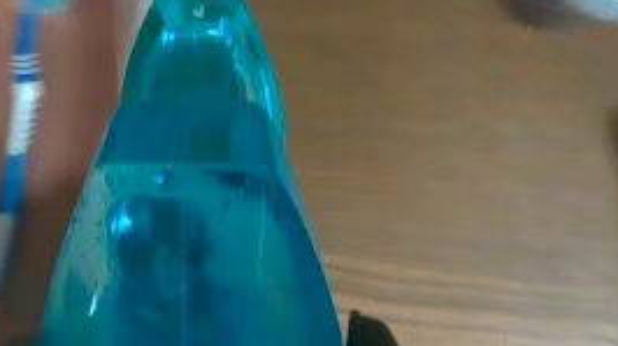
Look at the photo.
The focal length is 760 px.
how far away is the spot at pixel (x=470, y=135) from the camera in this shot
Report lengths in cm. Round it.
Looks like 36 cm.
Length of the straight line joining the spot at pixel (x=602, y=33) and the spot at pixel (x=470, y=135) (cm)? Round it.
~7 cm
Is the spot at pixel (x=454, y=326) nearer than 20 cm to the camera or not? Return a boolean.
False
